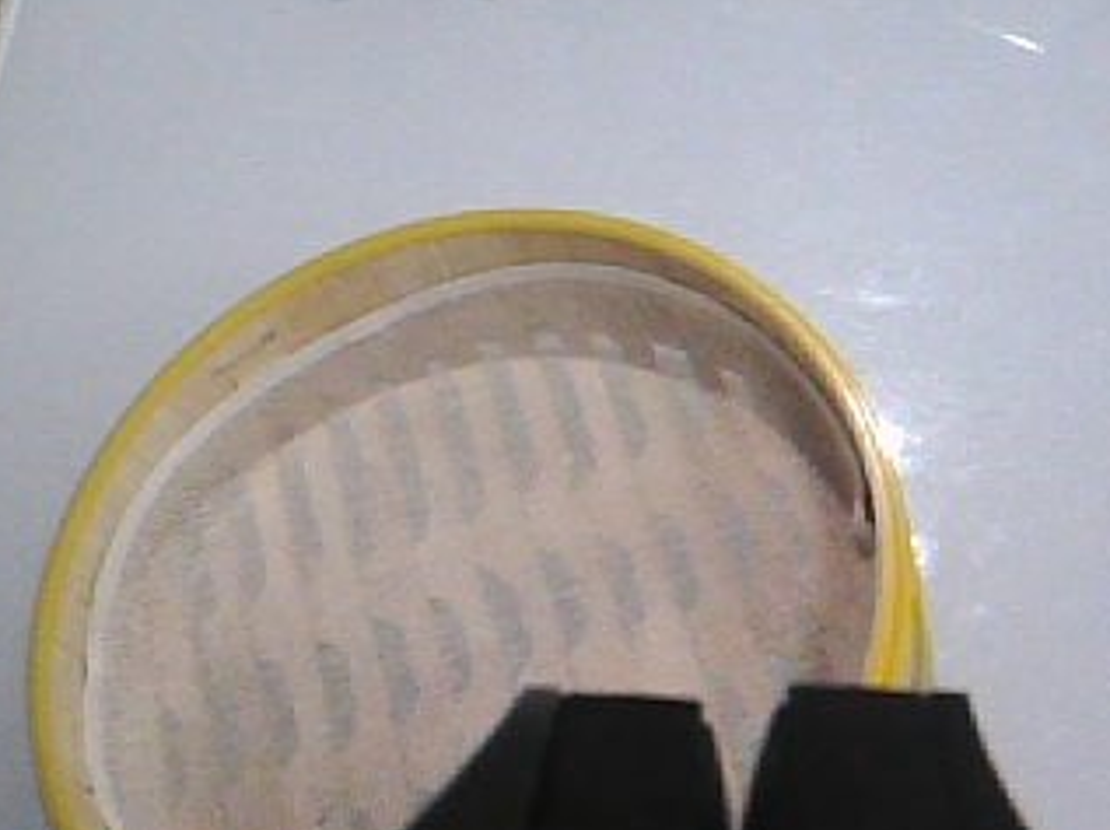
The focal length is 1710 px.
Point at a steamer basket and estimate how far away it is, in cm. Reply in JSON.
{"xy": [498, 453], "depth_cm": 48.7}
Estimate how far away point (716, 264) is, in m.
0.461
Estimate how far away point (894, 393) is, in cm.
50.7
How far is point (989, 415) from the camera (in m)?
0.497
